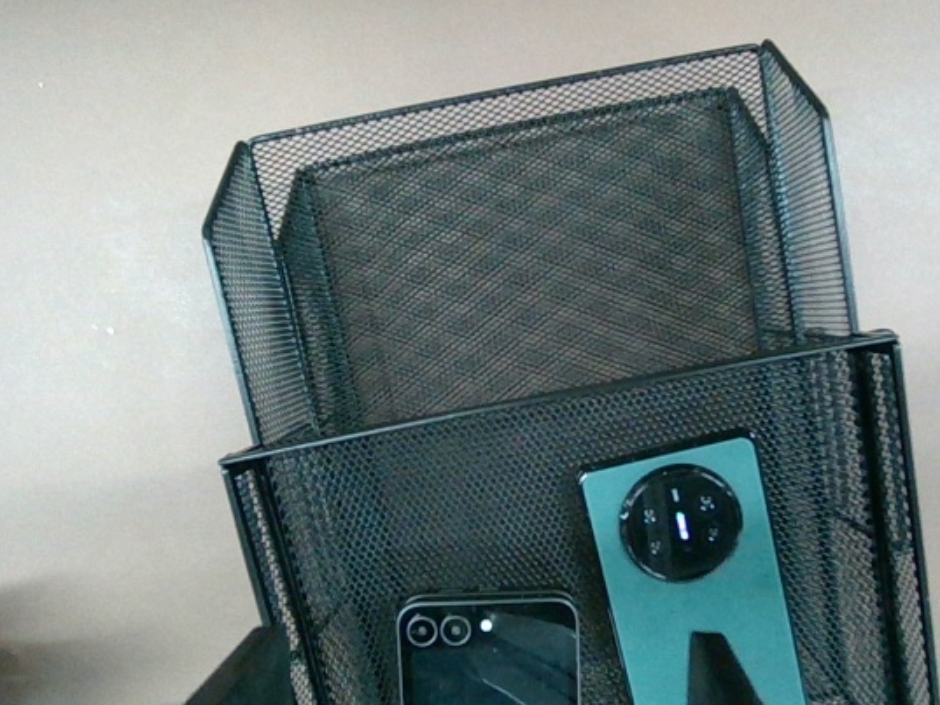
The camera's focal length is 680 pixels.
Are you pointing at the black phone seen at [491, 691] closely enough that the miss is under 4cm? no
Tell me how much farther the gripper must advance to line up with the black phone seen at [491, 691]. 10.5cm.
